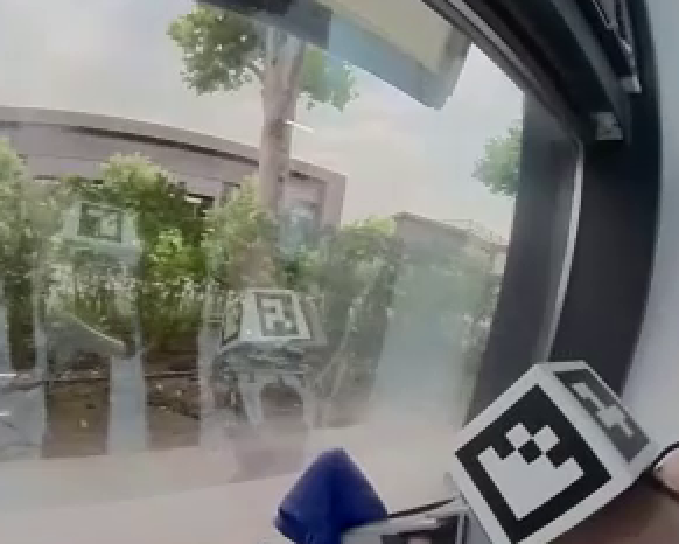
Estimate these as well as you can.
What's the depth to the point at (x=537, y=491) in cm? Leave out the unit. 12.1
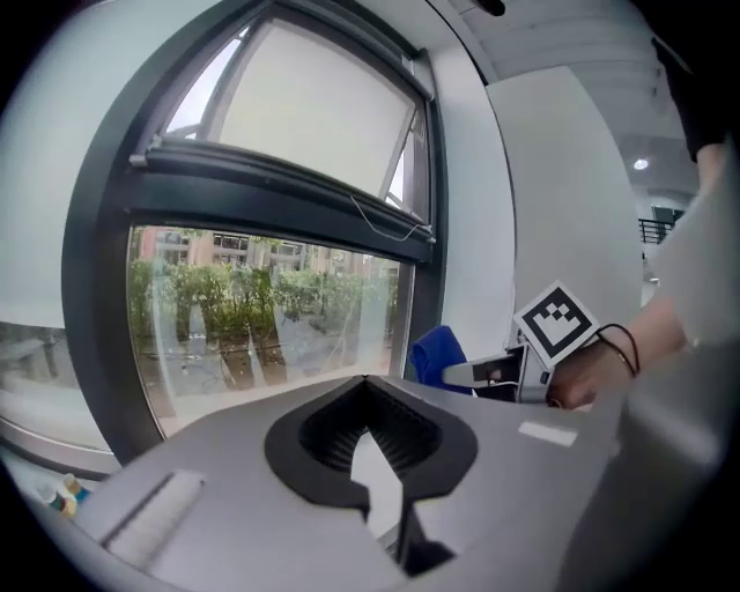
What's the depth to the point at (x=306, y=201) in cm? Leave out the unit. 33.1
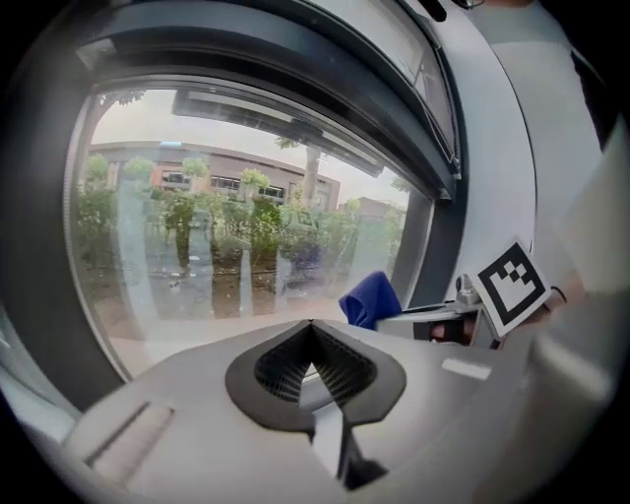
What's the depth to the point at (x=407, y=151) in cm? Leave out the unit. 22.9
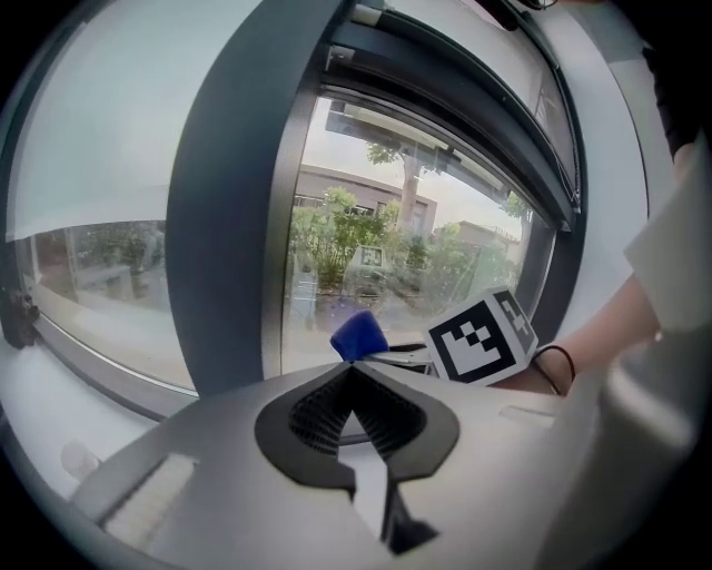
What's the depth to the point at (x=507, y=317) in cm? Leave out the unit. 8.9
